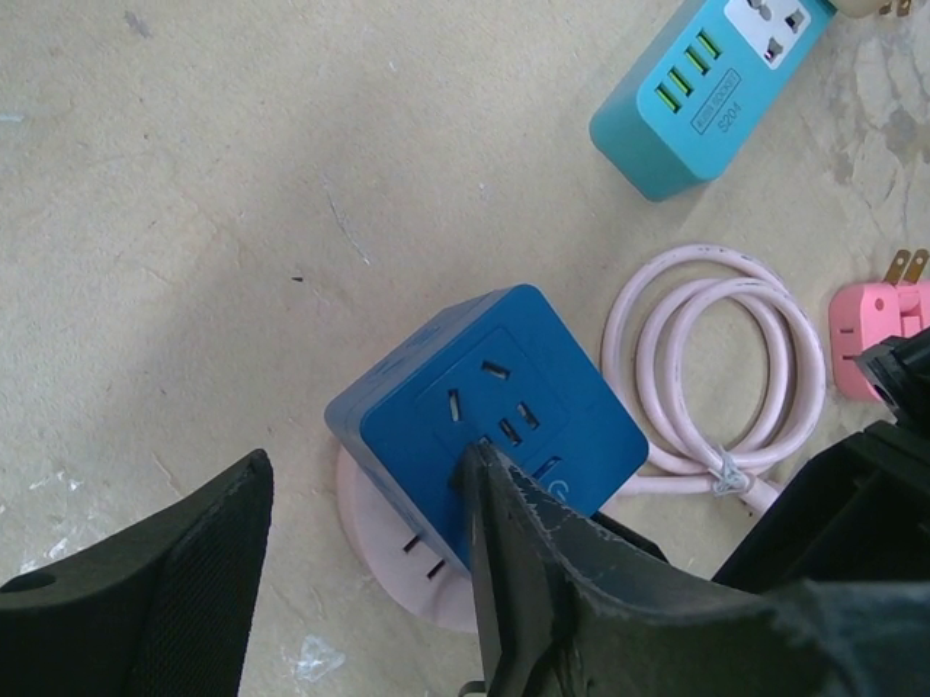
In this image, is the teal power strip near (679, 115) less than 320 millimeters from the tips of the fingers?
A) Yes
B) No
A) Yes
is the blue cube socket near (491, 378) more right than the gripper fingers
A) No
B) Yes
B) Yes
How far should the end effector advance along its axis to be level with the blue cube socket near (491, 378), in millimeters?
18 millimeters.
